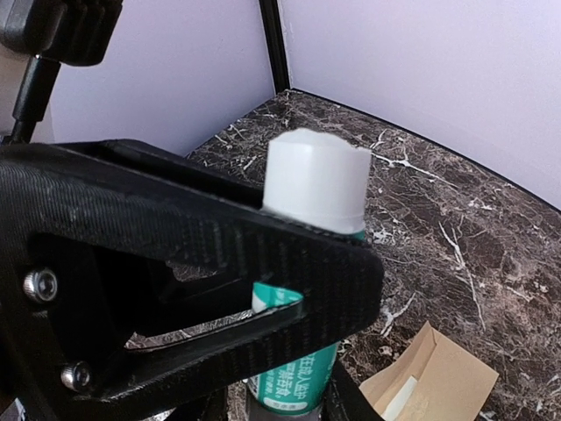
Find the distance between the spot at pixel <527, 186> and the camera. 41.6 cm
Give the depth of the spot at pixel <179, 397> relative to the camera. 5.2 cm
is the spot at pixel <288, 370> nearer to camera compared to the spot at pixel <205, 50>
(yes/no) yes
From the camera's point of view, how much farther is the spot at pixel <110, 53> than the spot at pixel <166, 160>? 32.6 cm
